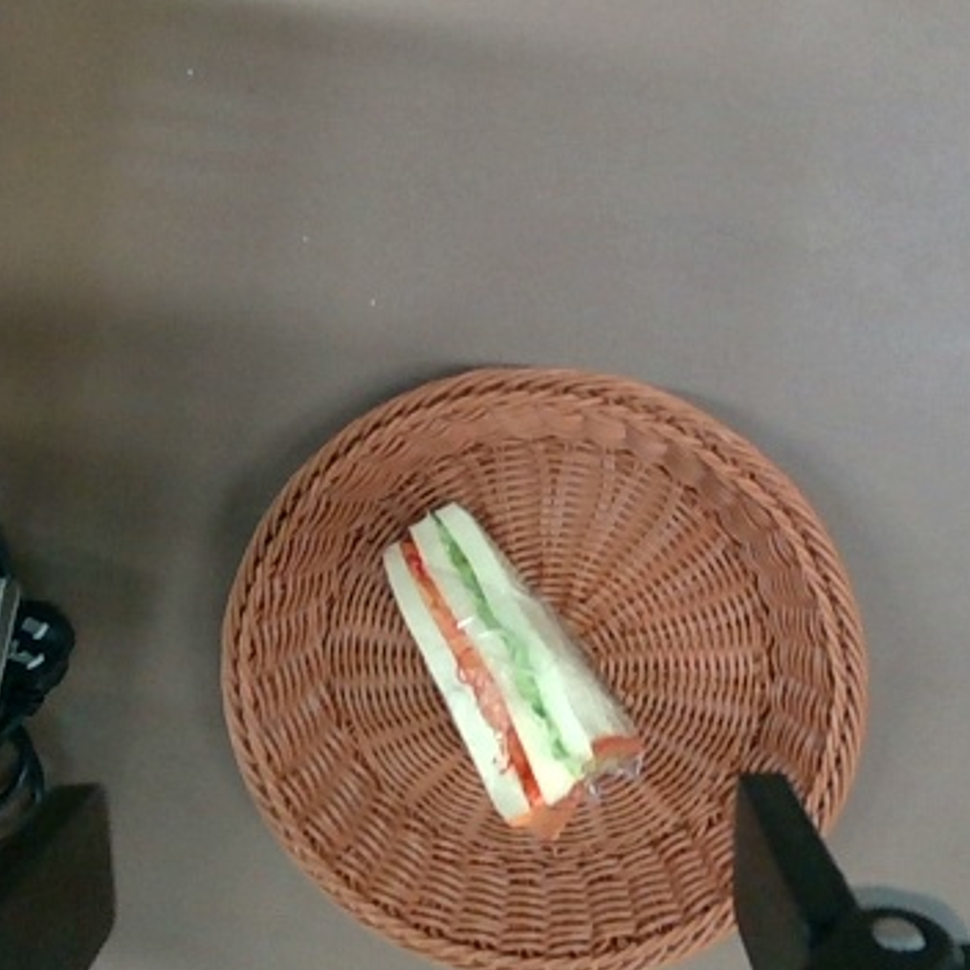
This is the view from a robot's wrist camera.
1. Taking depth into account, what's the distance between the sandwich at x=508, y=668 and the basket at x=756, y=558?
It's about 0.136 m.
2. Width across the sandwich at x=508, y=668, please.
It measures about 0.059 m.
3. What's the distance to the basket at x=756, y=558 from the camera position?
Maybe 0.504 m.
